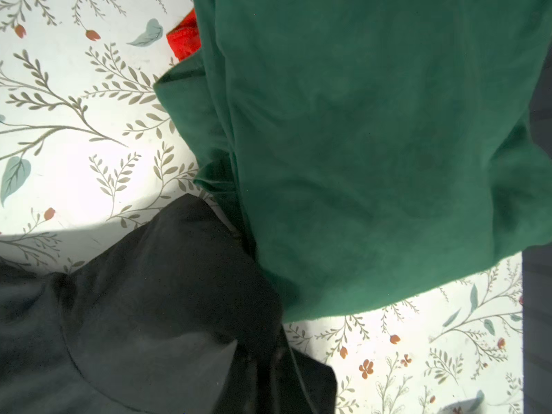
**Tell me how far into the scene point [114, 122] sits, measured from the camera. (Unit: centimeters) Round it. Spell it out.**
Seventeen centimetres.

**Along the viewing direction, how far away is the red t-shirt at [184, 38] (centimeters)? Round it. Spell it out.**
Sixteen centimetres.

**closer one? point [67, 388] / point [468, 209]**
Point [468, 209].

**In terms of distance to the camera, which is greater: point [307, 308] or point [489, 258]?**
Point [489, 258].

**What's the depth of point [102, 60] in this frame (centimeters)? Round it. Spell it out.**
Sixteen centimetres.

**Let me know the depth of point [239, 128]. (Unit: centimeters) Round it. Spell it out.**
Twelve centimetres.

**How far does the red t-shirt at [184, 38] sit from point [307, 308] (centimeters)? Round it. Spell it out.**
Eighteen centimetres.

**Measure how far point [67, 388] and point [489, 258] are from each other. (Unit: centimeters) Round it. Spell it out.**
Thirty-one centimetres.

